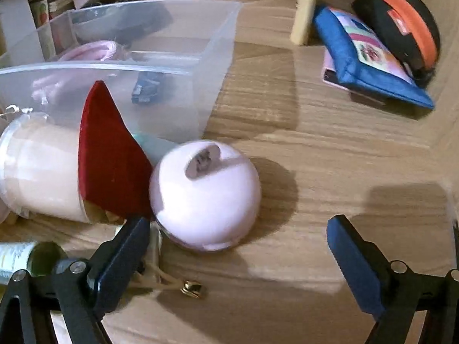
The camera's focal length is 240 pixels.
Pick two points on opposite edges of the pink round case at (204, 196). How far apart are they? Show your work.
True size ~ 5.7 cm
Edges: (149, 196), (261, 196)
Size in the image = 261 - 149 = 112 px
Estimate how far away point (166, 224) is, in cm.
11.0
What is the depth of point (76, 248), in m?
0.118
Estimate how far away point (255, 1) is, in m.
0.315
